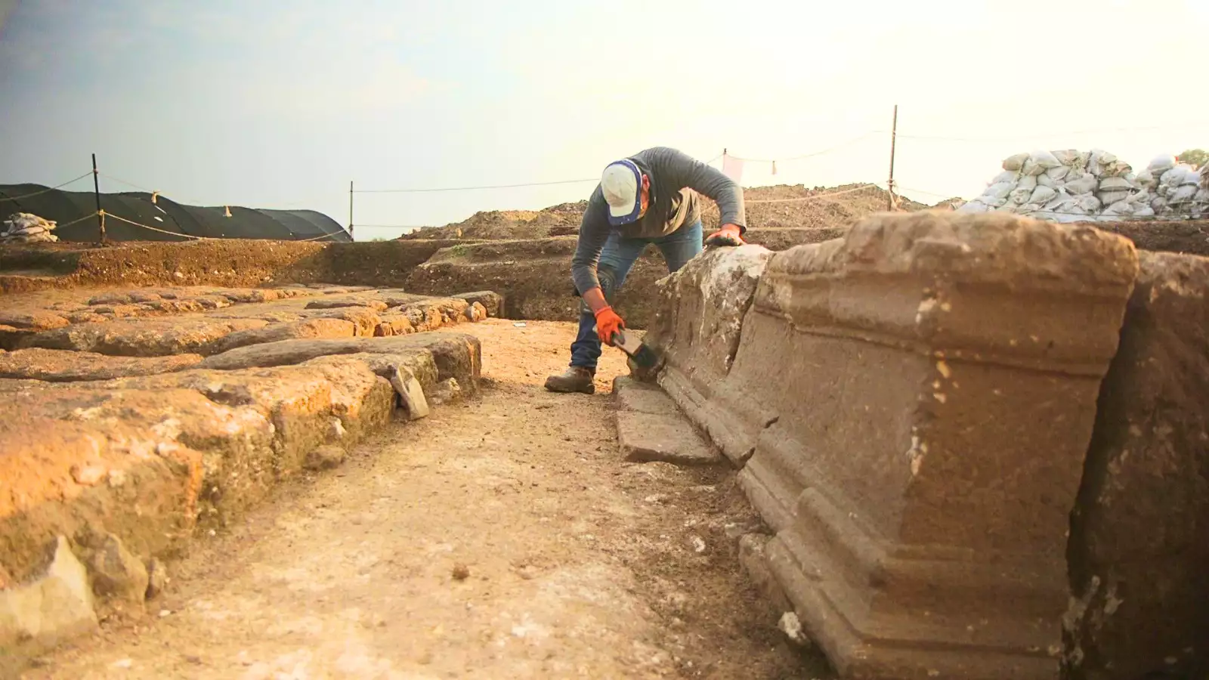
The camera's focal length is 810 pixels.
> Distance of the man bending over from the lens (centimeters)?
387
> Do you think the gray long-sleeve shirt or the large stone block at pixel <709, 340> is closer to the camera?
large stone block
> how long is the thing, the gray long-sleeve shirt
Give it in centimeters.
81
